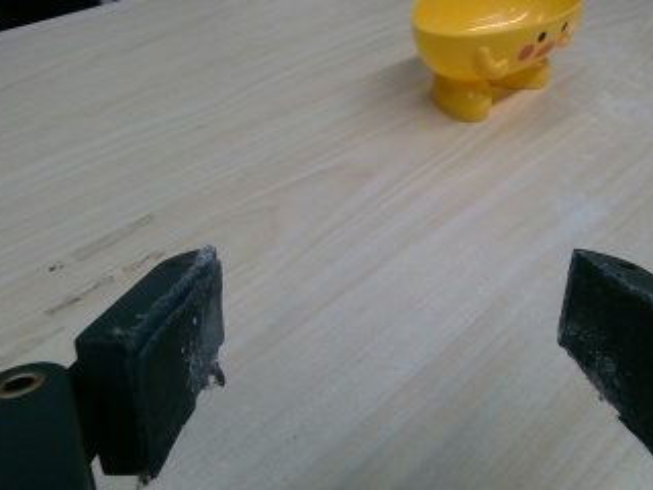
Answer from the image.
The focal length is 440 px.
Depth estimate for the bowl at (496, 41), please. Around 23.6 cm.
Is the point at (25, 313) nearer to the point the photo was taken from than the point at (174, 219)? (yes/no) yes
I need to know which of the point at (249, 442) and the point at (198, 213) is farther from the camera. Looks like the point at (198, 213).
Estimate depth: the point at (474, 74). Somewhere near 24.7 cm.
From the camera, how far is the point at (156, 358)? Depth: 6.9 cm.
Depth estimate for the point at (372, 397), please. It's 16.4 cm away.
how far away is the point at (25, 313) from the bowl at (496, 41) Looks like 26.7 cm.
